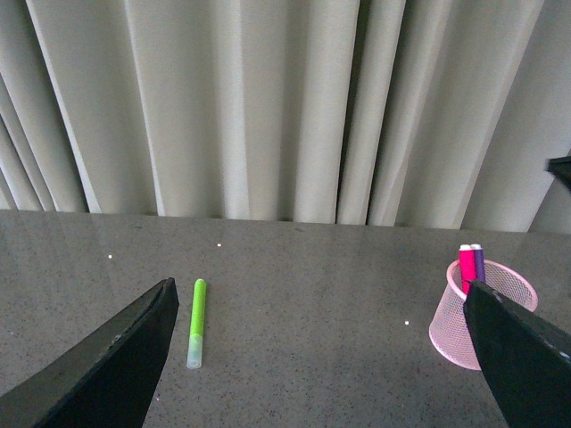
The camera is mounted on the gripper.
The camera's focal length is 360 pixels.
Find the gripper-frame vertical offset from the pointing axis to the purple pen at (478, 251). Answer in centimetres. Down 16 centimetres.
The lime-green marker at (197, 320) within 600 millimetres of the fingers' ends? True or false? True.
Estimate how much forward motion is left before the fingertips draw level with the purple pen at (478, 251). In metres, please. 0.24 metres.
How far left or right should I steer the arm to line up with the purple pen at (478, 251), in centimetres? Right 21 centimetres.
